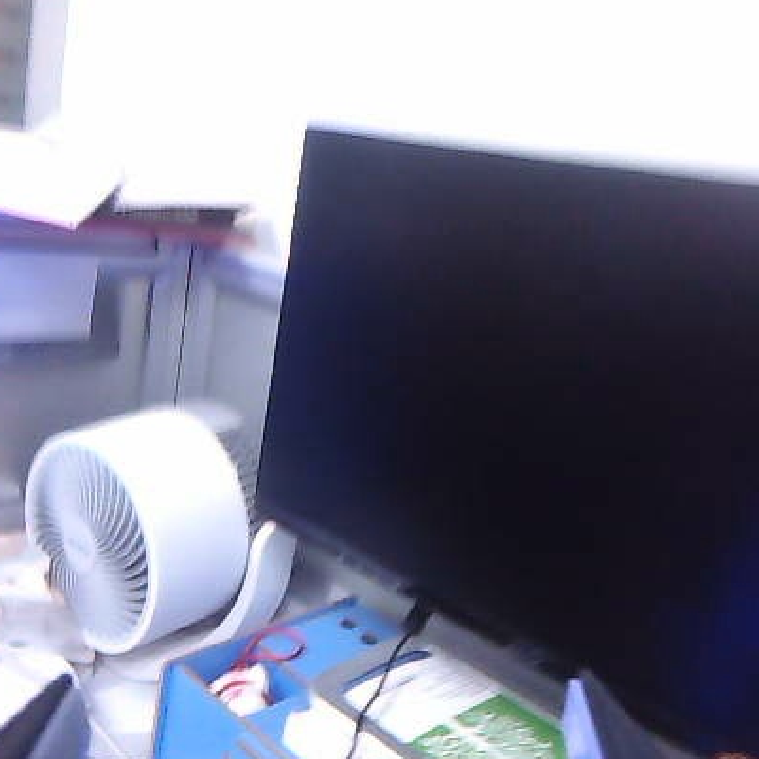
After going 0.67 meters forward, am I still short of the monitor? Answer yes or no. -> No.
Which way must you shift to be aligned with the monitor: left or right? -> Hmm, right.
